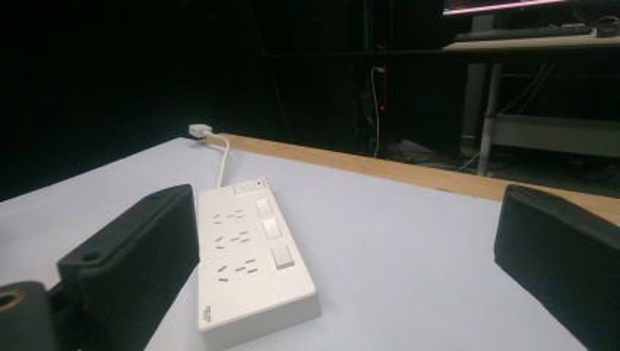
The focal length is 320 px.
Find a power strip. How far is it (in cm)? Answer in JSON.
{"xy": [256, 290], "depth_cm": 23.9}
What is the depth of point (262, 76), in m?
1.611
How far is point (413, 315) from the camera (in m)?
0.233
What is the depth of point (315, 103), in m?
1.763
